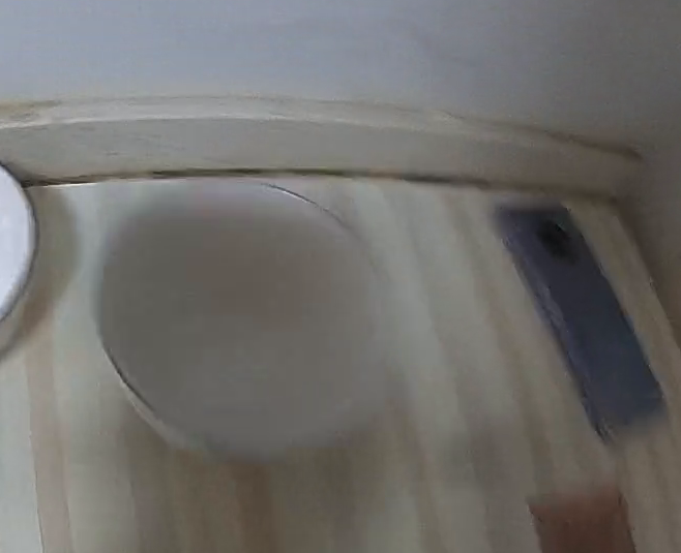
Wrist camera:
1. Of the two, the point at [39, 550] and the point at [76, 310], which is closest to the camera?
point at [39, 550]
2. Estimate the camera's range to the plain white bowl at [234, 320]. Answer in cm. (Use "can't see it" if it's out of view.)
29
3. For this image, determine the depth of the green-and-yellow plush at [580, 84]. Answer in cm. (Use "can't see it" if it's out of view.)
can't see it
